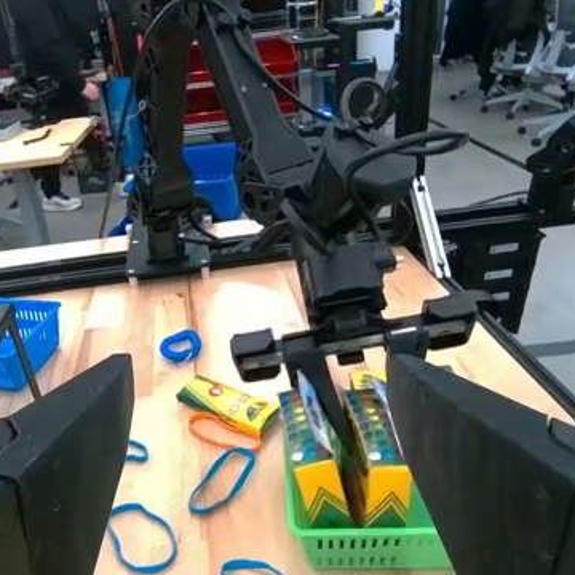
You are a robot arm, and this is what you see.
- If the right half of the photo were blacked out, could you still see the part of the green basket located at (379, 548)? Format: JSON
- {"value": "no"}
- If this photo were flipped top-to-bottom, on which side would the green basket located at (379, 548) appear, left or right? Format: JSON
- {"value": "right"}
